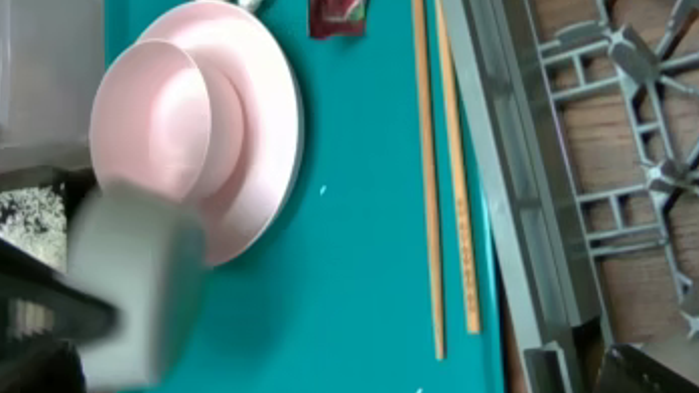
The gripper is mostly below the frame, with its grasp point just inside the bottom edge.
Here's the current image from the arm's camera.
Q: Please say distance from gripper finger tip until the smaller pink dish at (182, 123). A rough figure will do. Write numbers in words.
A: Thirty-eight centimetres.
